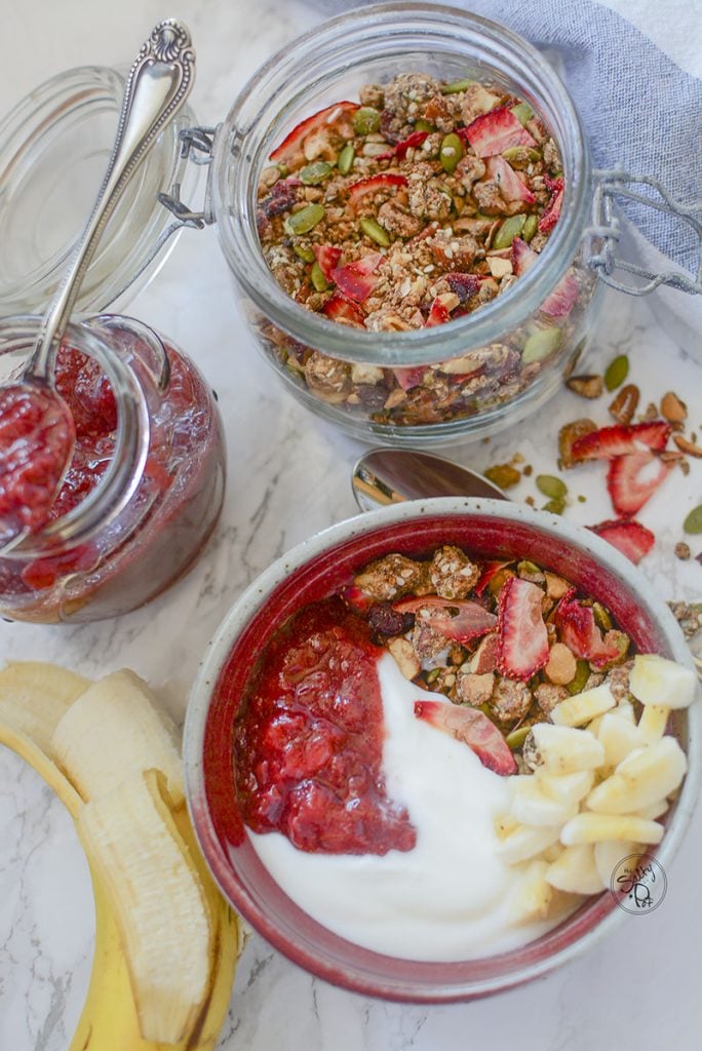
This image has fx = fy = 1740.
<question>I'd like the distance from the camera to the ornate silver spoon handle near <128, 150>.</question>
<answer>about 19 in</answer>
<question>What depth would a depth sensor at the camera report for the sliced strawberry near <520, 629>?</question>
<answer>about 19 in</answer>
<question>Guess how far the granola in jar near <419, 239> is from the lens.</question>
<answer>about 20 in</answer>
<question>Point <229, 804>: less than 32 in from camera? True or false?</question>
<answer>true</answer>
<question>Give me the depth of point <378, 626>.</question>
<answer>about 20 in</answer>
<question>Depth to point <262, 207>, please.</question>
<answer>about 20 in</answer>
<question>What's the depth to point <394, 608>?</question>
<answer>about 20 in</answer>
